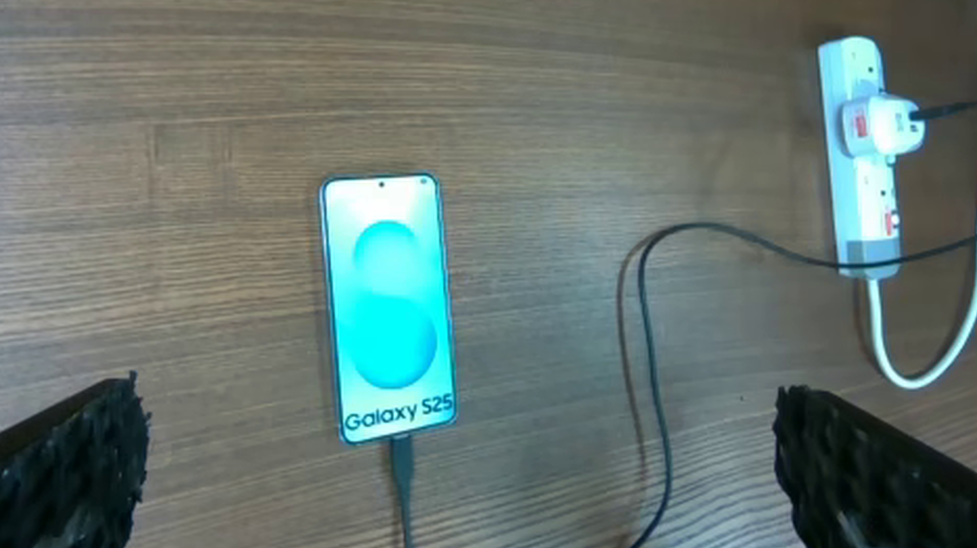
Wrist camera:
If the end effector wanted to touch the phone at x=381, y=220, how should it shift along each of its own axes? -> 5.2 cm left; 11.8 cm down; 26.5 cm forward
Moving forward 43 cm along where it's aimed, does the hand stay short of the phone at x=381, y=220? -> No
